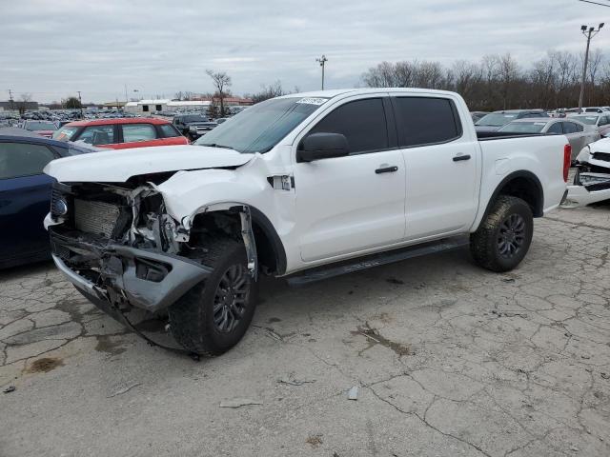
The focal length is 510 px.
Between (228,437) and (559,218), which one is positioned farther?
(559,218)

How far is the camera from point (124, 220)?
358 cm

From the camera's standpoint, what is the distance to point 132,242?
3516mm

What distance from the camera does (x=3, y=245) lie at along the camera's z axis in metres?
5.41

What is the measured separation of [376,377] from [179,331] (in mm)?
1385

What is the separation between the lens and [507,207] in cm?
540

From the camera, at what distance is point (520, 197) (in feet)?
19.6

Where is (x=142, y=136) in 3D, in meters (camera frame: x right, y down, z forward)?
(-3.55, -2.01, 11.24)

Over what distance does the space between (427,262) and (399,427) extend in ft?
10.9

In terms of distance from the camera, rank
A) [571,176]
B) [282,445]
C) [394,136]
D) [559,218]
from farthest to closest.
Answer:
[571,176] → [559,218] → [394,136] → [282,445]

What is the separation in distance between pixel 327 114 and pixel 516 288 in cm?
265

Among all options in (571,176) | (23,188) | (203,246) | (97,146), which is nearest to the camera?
(203,246)

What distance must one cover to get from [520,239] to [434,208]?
4.64 feet

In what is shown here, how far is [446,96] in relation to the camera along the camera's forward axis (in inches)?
205

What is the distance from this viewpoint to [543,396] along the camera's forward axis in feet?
10.7

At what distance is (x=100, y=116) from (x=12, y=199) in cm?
5753

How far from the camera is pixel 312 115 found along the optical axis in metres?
4.18

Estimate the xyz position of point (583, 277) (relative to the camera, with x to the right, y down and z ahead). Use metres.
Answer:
(3.00, 0.53, 5.54)

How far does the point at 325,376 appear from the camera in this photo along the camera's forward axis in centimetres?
352

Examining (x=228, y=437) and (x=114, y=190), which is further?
(x=114, y=190)

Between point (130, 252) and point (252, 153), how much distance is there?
49.7 inches

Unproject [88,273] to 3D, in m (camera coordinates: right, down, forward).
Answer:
(-1.65, 0.34, 3.90)

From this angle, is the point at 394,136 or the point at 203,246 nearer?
the point at 203,246
